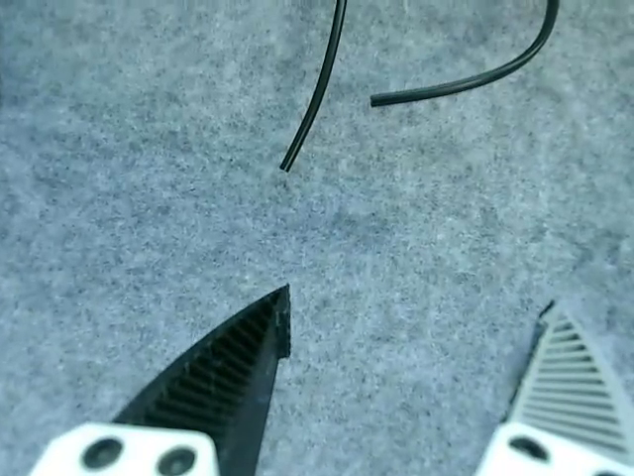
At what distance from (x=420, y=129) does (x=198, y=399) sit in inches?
4.78

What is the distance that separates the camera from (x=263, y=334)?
0.112 meters

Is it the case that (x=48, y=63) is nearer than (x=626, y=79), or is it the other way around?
(x=48, y=63)

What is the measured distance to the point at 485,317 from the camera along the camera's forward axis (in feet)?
0.532

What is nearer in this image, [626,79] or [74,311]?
[74,311]

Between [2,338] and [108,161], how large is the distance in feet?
0.220

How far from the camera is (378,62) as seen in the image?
165 mm

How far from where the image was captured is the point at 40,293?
0.485ft

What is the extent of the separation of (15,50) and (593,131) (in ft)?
0.692

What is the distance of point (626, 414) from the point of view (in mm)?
81

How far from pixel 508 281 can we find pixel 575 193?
4.2cm

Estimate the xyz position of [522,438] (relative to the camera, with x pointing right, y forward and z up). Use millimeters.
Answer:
(33, 72, -32)

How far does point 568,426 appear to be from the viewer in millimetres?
80

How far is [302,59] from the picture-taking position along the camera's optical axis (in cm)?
16.2

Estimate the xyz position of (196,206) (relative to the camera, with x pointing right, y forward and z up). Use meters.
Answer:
(-0.041, 0.154, 0.011)

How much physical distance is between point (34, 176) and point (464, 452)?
0.175m

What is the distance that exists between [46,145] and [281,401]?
118 millimetres

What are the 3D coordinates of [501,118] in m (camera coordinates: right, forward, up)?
(0.069, 0.168, 0.045)

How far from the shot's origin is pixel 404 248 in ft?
0.528

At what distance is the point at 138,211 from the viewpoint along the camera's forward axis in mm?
153

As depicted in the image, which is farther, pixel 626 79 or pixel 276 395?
pixel 626 79
